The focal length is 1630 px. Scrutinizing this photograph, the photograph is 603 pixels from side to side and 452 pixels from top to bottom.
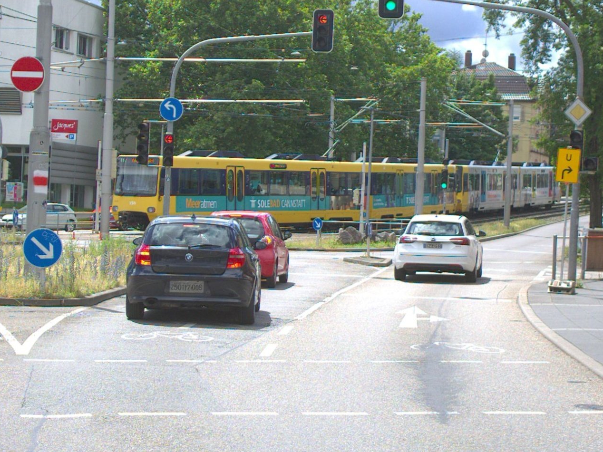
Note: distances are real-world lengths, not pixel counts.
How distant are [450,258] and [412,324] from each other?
1329cm

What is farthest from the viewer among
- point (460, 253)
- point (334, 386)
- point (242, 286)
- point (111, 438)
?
point (460, 253)

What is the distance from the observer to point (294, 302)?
26833mm

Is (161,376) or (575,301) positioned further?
(575,301)

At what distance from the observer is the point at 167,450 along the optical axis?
10.3 m

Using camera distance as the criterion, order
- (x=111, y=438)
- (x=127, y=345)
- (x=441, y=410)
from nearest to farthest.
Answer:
1. (x=111, y=438)
2. (x=441, y=410)
3. (x=127, y=345)

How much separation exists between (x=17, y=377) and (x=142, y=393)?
1493 mm

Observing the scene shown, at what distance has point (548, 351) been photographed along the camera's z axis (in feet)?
60.7

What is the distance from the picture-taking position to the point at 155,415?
39.2 feet

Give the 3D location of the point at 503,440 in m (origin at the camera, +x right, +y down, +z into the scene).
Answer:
(1.38, 1.46, 11.19)

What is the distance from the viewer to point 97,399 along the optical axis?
1286cm

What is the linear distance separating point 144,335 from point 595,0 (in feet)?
136

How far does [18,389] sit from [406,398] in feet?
10.5

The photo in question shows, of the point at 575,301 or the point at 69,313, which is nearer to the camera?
the point at 69,313

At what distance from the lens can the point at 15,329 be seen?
1946 cm

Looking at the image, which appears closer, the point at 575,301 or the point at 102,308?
the point at 102,308

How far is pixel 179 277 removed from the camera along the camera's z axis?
20.8 meters

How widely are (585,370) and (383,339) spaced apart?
3.55 m

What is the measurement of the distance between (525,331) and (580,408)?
8748 millimetres

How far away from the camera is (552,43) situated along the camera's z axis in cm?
6047

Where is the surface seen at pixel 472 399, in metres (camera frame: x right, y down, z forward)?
(1.42, 1.43, 13.56)

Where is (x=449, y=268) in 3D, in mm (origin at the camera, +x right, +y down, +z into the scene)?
(3295, 947, 36322)

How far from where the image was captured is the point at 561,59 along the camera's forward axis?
205 feet
